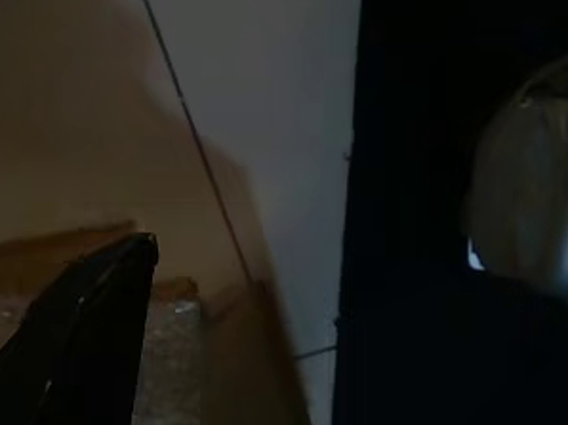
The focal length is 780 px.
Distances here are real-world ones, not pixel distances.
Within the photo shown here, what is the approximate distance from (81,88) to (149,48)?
64 mm

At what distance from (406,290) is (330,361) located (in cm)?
9.3

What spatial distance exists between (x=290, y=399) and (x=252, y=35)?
27.8 cm

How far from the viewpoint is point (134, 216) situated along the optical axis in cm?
64.0

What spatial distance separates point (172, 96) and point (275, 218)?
128 mm

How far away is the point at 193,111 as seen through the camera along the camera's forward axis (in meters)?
0.61

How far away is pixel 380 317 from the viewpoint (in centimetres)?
65.7

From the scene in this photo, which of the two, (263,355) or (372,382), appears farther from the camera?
(372,382)

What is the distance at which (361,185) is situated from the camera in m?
0.62

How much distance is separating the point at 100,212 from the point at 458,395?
1.123ft

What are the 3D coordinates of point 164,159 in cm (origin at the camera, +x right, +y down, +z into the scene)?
(-9.5, -4.3, 62.5)

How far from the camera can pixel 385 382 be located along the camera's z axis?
67.7 cm

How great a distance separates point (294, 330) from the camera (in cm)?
66.9

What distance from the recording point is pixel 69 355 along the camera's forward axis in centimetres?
8.2

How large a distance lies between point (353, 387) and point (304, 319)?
7.8 cm

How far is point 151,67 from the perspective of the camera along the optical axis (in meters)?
0.61

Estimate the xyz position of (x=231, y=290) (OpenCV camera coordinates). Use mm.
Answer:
(-44, 65, 655)

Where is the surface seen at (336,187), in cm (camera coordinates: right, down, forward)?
(4.2, -2.0, 62.5)

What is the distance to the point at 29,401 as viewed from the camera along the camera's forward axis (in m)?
0.08
